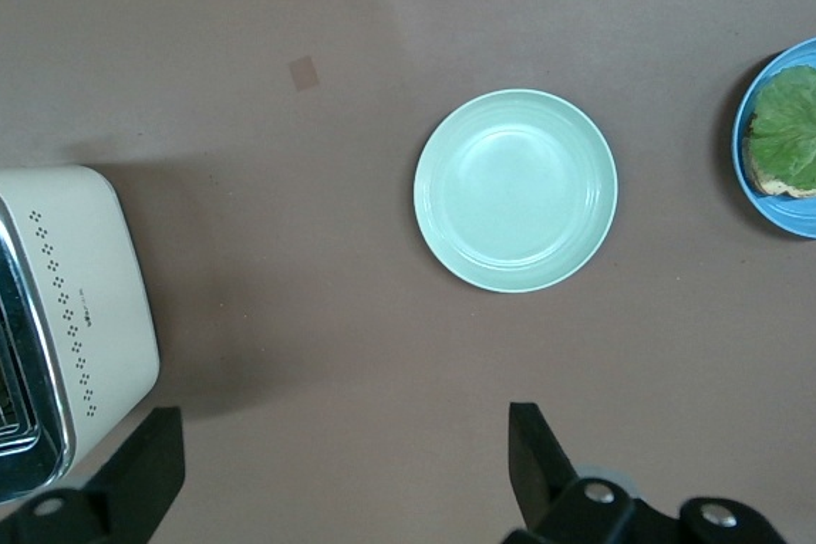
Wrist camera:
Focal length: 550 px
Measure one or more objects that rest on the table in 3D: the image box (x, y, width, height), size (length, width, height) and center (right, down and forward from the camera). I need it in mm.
1. mint green plate: [414, 89, 203, 204], [195, 194, 17], [106, -79, 549] mm

